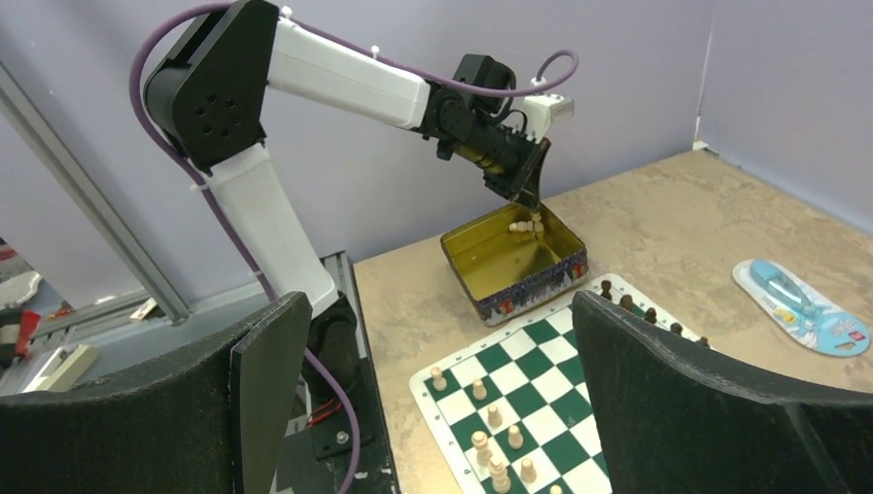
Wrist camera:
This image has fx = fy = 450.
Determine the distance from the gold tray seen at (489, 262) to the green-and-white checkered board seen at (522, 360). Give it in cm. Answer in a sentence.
As the crow flies, the gold tray seen at (489, 262) to the green-and-white checkered board seen at (522, 360) is 20 centimeters.
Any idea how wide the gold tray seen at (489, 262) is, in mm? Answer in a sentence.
The true width of the gold tray seen at (489, 262) is 182 millimeters.
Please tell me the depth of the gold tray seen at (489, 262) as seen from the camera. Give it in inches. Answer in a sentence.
From the viewpoint of this photo, the gold tray seen at (489, 262) is 28 inches away.
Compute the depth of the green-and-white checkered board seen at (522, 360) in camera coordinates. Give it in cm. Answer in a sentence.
The green-and-white checkered board seen at (522, 360) sits 57 centimeters from the camera.
